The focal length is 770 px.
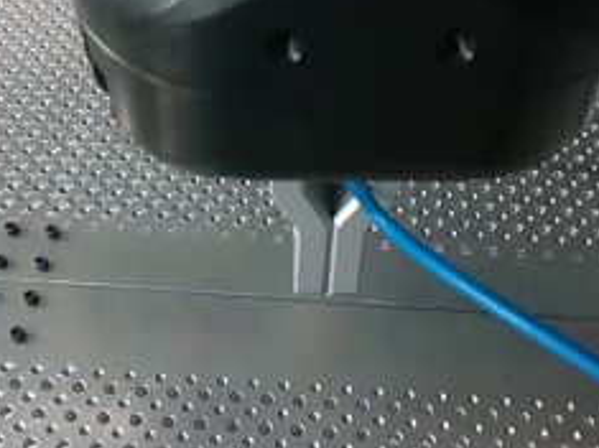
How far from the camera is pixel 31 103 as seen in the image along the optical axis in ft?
2.179

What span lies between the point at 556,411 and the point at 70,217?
368 millimetres

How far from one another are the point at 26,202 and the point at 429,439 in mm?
343

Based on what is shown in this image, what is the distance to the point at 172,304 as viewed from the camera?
20.96 inches

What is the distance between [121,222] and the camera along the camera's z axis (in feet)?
1.901

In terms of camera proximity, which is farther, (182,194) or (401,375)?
(182,194)

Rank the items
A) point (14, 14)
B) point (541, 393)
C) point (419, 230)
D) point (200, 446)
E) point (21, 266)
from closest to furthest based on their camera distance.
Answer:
1. point (200, 446)
2. point (541, 393)
3. point (21, 266)
4. point (419, 230)
5. point (14, 14)

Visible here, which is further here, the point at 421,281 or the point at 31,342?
the point at 421,281

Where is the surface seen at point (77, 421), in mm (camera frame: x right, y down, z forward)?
(-136, 121, 470)

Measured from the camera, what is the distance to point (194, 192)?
0.605m

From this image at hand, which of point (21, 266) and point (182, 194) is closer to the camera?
point (21, 266)

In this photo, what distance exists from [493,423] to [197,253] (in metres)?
0.234

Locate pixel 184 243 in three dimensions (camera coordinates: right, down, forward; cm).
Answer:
(-8.5, 1.4, 57.0)

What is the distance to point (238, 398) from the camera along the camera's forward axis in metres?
0.491

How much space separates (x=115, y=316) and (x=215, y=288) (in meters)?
0.071

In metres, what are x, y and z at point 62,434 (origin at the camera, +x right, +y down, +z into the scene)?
(-0.144, 0.128, 0.464)

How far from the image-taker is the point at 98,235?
22.42 inches

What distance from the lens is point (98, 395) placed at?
48.2 centimetres

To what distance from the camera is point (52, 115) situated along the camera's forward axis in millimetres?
656

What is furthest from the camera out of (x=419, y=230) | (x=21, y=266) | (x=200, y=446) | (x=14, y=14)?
(x=14, y=14)

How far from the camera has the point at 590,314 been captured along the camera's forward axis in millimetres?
546

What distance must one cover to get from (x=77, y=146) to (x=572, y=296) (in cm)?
39.9

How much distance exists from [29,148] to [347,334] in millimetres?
306
